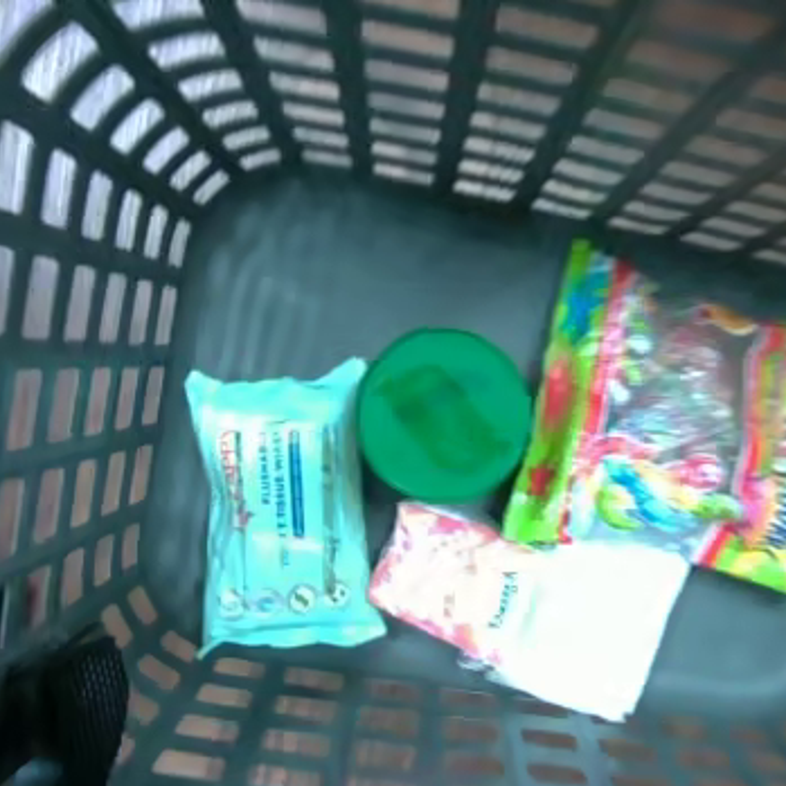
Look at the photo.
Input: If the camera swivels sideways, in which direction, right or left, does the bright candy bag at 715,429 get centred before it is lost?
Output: Right
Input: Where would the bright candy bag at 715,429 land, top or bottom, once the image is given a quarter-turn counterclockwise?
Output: Top
